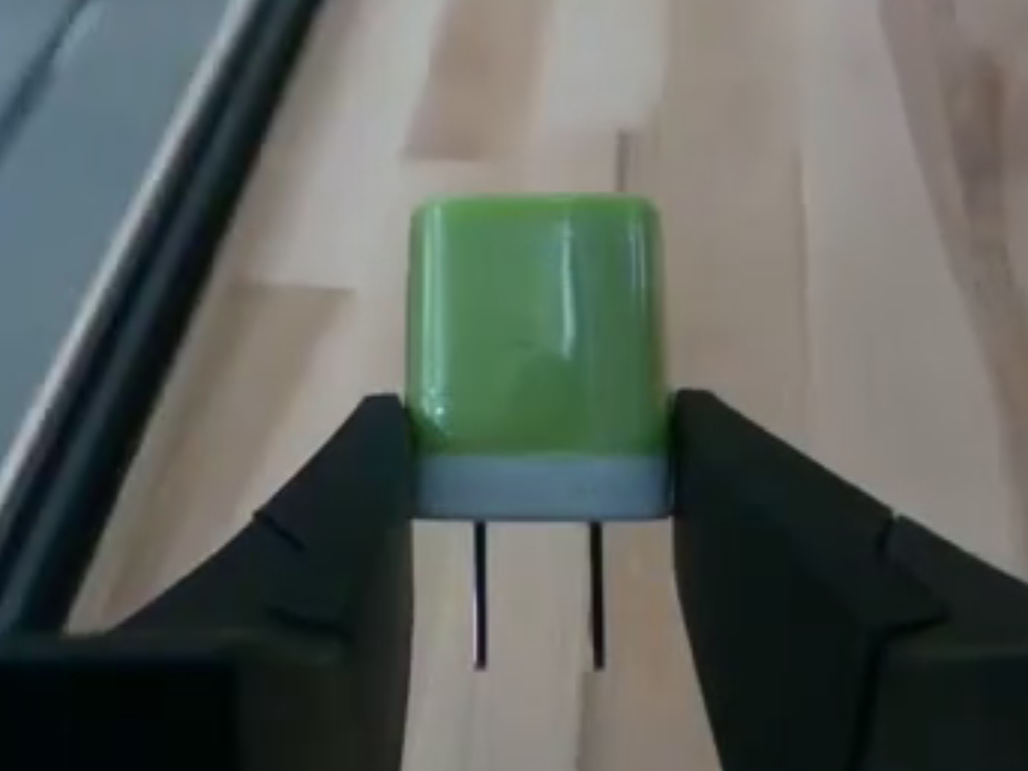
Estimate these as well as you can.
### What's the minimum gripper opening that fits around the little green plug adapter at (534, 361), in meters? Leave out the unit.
0.025

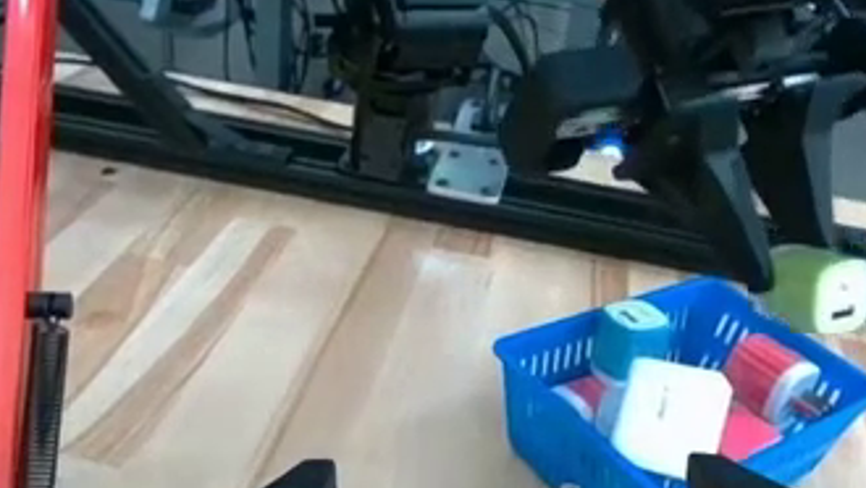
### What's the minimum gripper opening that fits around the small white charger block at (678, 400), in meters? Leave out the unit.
0.039

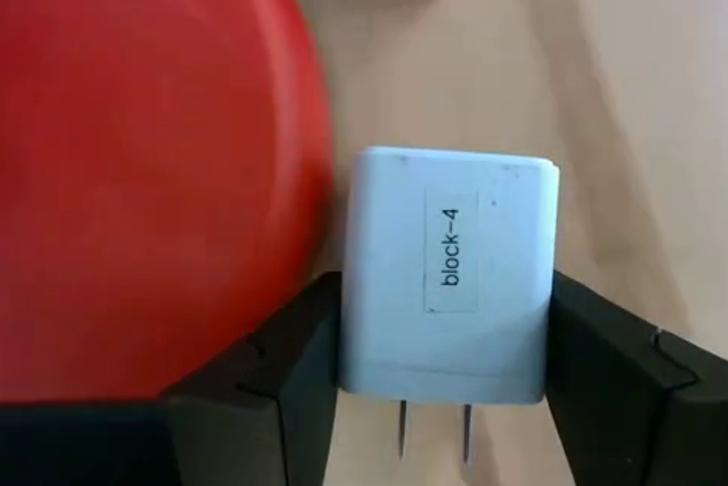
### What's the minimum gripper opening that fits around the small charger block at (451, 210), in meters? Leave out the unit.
0.036

